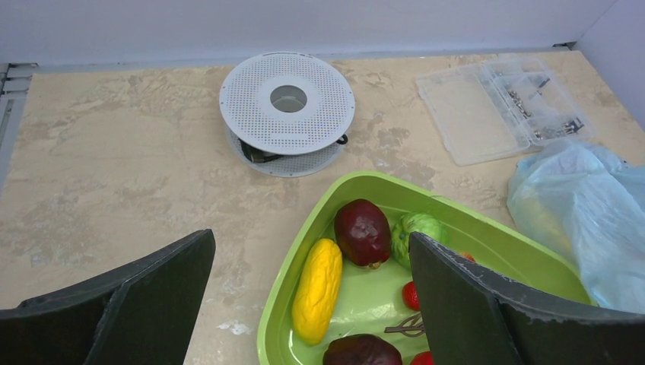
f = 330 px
Which of these is closer to the viewer: the spot at x=499, y=220 or the spot at x=399, y=309?
Answer: The spot at x=399, y=309.
Which is the far one, the spot at x=141, y=270 or the spot at x=182, y=220?
Answer: The spot at x=182, y=220.
Can you tell how far the spot at x=280, y=191 is from the camera?
Answer: 48.3 centimeters.
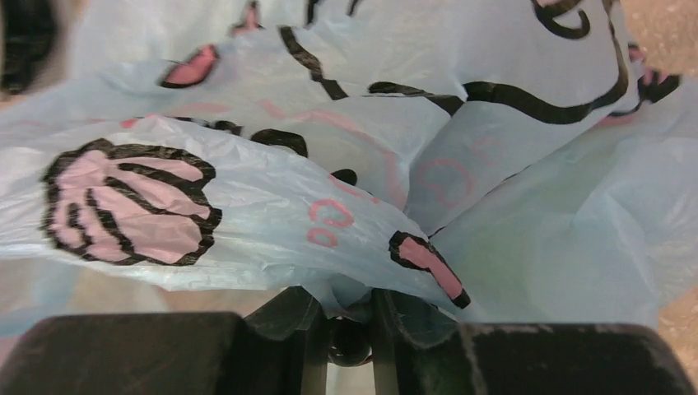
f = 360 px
Which of these is closer to the viewer: the spot at x=301, y=322 or the spot at x=309, y=239?
Answer: The spot at x=301, y=322.
Which is the far one, the spot at x=612, y=139 or the spot at x=239, y=174?
Answer: The spot at x=612, y=139.
Can you tell how far the spot at x=593, y=99 is from the camera?
Answer: 16.8 centimeters.
